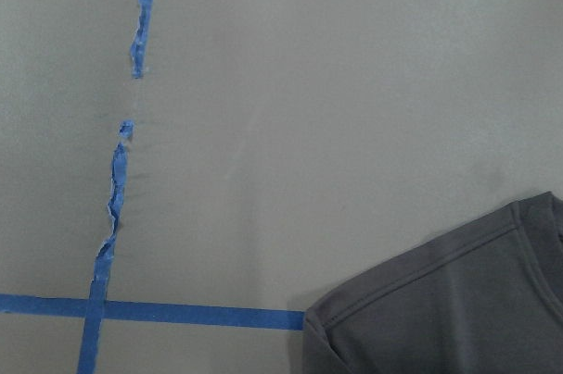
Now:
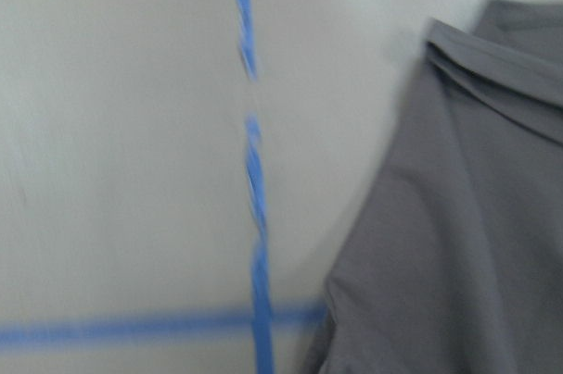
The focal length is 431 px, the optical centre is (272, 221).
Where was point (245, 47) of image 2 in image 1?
[136, 44]
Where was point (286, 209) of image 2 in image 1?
[141, 212]
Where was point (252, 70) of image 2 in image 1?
[138, 69]
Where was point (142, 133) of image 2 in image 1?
[18, 115]
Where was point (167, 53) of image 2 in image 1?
[59, 37]
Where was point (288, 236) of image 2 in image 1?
[138, 239]
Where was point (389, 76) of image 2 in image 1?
[266, 97]
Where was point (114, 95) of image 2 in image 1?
out of view
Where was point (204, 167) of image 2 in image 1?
[71, 158]
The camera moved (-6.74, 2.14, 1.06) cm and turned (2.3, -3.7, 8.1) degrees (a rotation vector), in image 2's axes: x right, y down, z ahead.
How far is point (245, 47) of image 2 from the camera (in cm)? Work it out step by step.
Same point in image 1: (136, 44)
Lens distortion: small
Without the rotation = (136, 44) rotated by (-2.3, 3.7, -8.1) degrees = (146, 85)
Shift in x = 146 - 245 = -99 px
Pixels from centre = 146 - 272 = -126 px
Depth = (focal length × move right - pixels from centre × move ahead) / shift = (431 × (-6.74) - (-126) × 1.06) / (-99) = (-2904.94 - (-133.56)) / (-99) = -2771.38 / (-99) = 28.0 cm
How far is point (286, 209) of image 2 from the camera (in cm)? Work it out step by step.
Same point in image 1: (141, 212)
Lens distortion: small
Without the rotation = (141, 212) rotated by (-2.3, 3.7, -8.1) degrees = (172, 246)
Shift in x = 172 - 286 = -114 px
Pixels from centre = 172 - 272 = -100 px
Depth = (focal length × move right - pixels from centre × move ahead) / shift = (431 × (-6.74) - (-100) × 1.06) / (-114) = (-2904.94 - (-106)) / (-114) = -2798.94 / (-114) = 24.6 cm
